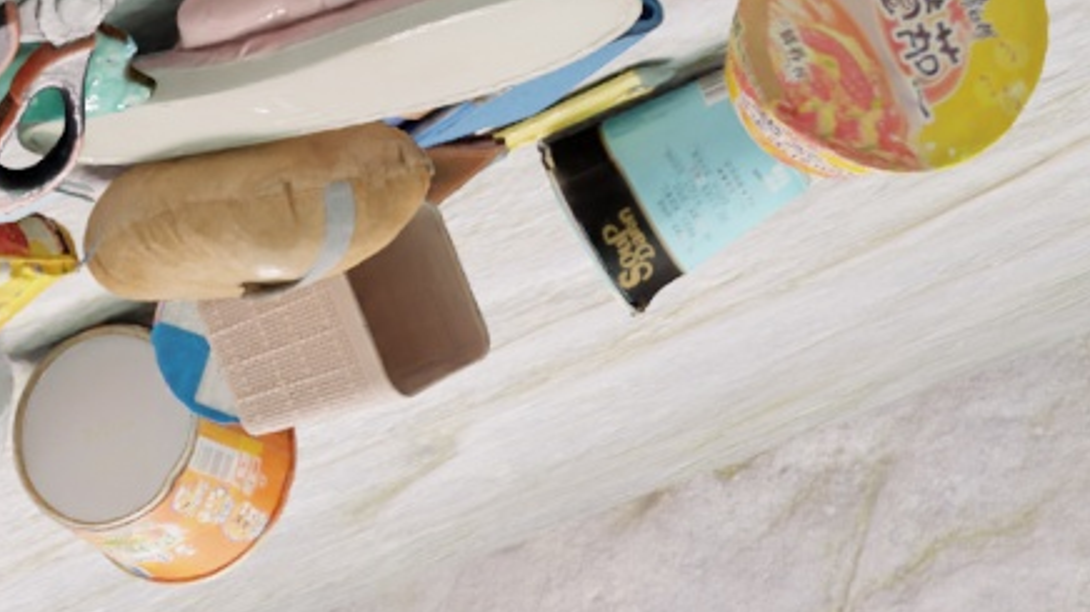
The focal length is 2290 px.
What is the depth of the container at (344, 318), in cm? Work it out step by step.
Edge pixels: (220, 389), (469, 278)
True size ≈ 13.8 cm
Apparent size = √((469 - 220)² + (389 - 278)²) = 273 px
Depth = focal length × true size / apparent size = 2290 × 13.8 / 273 = 115.8 cm
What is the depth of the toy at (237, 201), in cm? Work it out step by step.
Edge pixels: (83, 248), (429, 187)
True size ≈ 16.3 cm
Apparent size = √((429 - 83)² + (248 - 187)²) = 351 px
Depth = focal length × true size / apparent size = 2290 × 16.3 / 351 = 106.3 cm
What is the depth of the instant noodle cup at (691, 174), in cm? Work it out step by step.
Edge pixels: (629, 308), (809, 177)
True size ≈ 12.1 cm
Apparent size = √((809 - 629)² + (308 - 177)²) = 223 px
Depth = focal length × true size / apparent size = 2290 × 12.1 / 223 = 124.3 cm
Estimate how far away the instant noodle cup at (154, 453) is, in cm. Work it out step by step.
Edge pixels: (29, 374), (260, 540)
True size ≈ 16.7 cm
Apparent size = √((260 - 29)² + (540 - 374)²) = 284 px
Depth = focal length × true size / apparent size = 2290 × 16.7 / 284 = 134.7 cm
